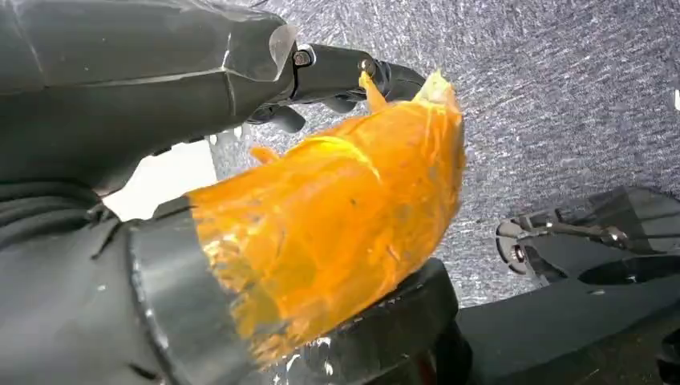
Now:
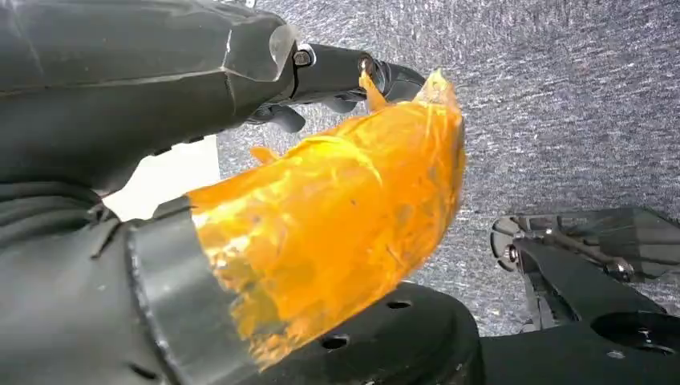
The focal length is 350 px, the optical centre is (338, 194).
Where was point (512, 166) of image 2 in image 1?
[502, 170]
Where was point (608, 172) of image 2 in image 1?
[593, 158]
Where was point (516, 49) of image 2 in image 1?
[482, 63]
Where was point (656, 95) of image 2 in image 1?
[617, 80]
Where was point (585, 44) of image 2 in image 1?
[542, 47]
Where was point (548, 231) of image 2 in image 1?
[549, 224]
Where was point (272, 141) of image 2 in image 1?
hidden
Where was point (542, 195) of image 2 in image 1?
[537, 192]
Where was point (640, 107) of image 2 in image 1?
[606, 93]
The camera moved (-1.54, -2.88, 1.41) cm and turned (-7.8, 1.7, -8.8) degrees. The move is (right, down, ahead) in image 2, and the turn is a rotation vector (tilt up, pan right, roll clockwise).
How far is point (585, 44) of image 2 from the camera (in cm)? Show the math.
Same point in image 1: (542, 47)
Lens distortion: small
Without the rotation = (542, 47) rotated by (7.8, -1.7, 8.8) degrees = (565, 26)
Shift in x = 565 − 585 = -20 px
Pixels from centre = 565 − 338 = 227 px
Depth = (focal length × move right − pixels from centre × move ahead) / shift = (350 × (-1.54) − 227 × 1.41) / (-20) = (-539 − 320.07) / (-20) = -859.07 / (-20) = 43.0 cm
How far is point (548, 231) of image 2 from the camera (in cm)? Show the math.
Same point in image 1: (549, 224)
Lens distortion: small
Without the rotation = (549, 224) rotated by (7.8, -1.7, 8.8) degrees = (530, 207)
Shift in y = 207 − 231 = -24 px
Pixels from centre = 207 − 194 = 13 px
Depth = (focal length × move down − pixels from centre × move ahead) / shift = (350 × (-2.88) − 13 × 1.41) / (-24) = (-1008 − 18.33) / (-24) = -1026.33 / (-24) = 42.8 cm
